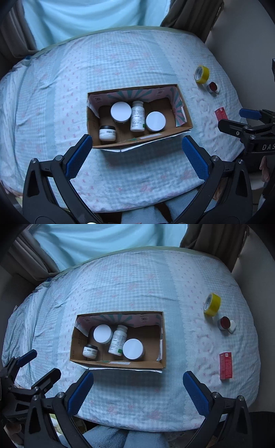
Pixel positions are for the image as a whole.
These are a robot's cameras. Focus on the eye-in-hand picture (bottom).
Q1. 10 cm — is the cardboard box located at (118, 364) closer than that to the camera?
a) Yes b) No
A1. b

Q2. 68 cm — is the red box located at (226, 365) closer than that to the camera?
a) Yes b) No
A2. a

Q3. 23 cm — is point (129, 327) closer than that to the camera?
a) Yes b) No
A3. b

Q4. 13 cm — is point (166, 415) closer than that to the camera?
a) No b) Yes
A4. a

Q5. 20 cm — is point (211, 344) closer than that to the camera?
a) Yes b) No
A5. b

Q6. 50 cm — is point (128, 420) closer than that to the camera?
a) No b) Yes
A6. b

